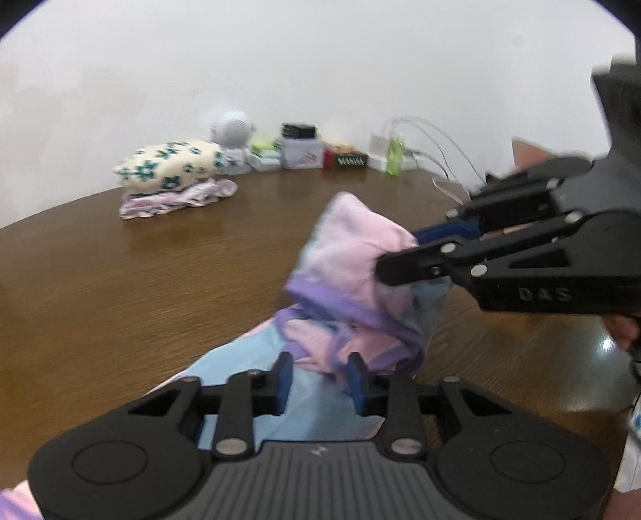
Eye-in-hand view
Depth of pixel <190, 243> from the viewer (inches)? approximately 12.4 inches
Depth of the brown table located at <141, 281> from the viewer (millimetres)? approximately 252 millimetres
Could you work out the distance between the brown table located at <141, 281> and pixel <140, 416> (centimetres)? approximately 23.2 centimetres
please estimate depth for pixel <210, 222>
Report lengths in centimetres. approximately 35.9 centimetres
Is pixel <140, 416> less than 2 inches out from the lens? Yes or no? no
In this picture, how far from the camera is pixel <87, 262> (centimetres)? approximately 26.6 centimetres
